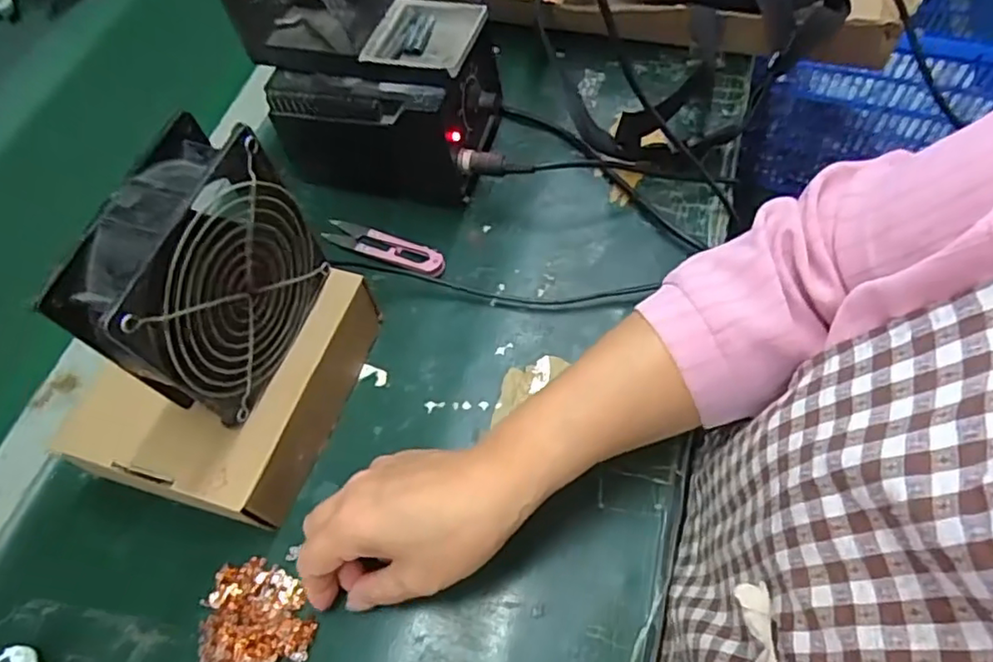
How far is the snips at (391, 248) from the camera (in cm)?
48.1
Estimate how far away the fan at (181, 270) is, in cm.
32.8
